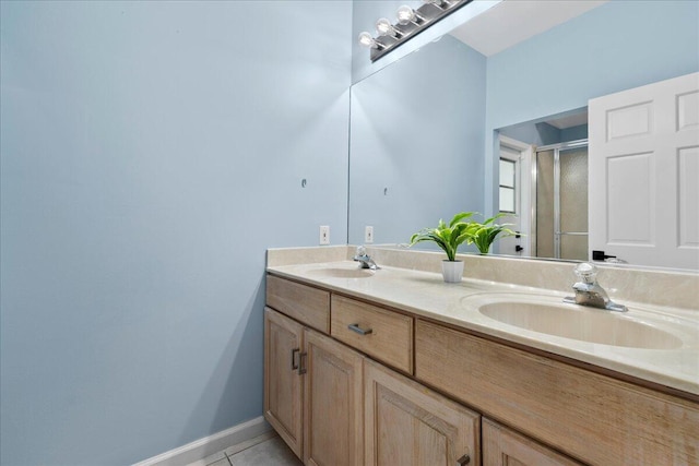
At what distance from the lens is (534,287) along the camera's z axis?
1.11 meters

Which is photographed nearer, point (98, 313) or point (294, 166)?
point (98, 313)

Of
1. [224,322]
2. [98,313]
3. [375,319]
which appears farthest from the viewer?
[224,322]

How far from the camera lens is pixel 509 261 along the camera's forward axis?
1189 millimetres

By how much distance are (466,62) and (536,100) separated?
0.41m

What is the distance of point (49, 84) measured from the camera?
1127 millimetres

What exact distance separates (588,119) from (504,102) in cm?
32

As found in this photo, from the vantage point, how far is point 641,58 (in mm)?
907

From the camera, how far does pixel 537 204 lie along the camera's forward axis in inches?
44.6

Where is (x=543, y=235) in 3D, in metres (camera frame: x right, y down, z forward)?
(0.68, 0.01, 1.12)

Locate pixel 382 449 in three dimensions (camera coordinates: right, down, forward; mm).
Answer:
(96, 624, 925)

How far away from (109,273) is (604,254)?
173 cm

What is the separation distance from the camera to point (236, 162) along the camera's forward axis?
1519 millimetres

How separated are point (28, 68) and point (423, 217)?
63.6 inches

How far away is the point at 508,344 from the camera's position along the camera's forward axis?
2.09 ft

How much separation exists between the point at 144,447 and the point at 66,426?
0.98ft

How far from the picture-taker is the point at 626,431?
1.60ft

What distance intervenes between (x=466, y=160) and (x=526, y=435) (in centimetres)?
107

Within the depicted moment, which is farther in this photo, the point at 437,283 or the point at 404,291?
the point at 437,283

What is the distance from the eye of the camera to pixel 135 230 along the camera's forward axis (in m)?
1.28

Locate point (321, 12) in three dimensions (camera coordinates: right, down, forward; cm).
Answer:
(-16, -125, 181)

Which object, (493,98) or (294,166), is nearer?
(493,98)

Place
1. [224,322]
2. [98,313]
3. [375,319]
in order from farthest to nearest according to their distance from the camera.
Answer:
[224,322] > [98,313] > [375,319]
